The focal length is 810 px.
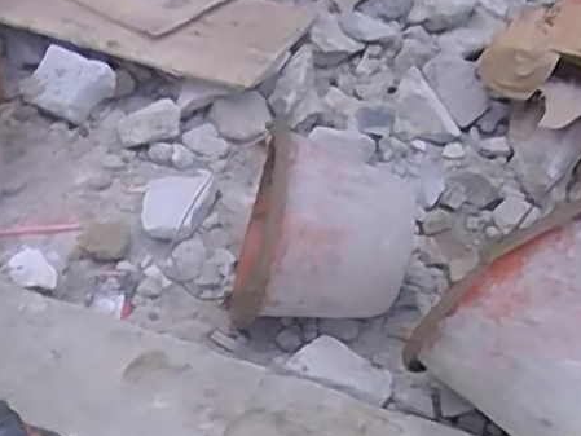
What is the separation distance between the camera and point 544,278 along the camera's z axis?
697mm

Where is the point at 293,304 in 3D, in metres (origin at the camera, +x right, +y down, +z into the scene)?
(0.002, 0.092, 0.857)

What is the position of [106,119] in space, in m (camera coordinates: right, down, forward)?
(-0.292, -0.156, 1.264)

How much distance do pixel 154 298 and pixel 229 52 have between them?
1.410 feet

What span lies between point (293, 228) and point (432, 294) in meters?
0.286

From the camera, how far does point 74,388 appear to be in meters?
0.808

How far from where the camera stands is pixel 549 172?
1.115 m

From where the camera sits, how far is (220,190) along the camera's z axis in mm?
1153

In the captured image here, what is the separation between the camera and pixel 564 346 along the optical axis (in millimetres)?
692

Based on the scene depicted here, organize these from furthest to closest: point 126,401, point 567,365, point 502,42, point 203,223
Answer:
point 502,42
point 203,223
point 126,401
point 567,365

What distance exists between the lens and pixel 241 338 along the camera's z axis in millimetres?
951

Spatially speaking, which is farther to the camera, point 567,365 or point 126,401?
point 126,401

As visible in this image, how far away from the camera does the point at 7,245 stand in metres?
1.088

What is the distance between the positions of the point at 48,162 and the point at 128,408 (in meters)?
0.548

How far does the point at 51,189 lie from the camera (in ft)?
3.834

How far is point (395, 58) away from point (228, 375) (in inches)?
29.70

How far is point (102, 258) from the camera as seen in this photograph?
1.052 metres

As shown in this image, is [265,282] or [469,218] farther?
[469,218]

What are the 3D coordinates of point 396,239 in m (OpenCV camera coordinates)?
(0.110, 0.023, 0.861)

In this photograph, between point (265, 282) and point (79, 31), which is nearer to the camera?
point (265, 282)

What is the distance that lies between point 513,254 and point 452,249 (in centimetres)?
37.7

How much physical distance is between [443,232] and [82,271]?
0.486m

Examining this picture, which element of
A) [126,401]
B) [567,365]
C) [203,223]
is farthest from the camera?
[203,223]
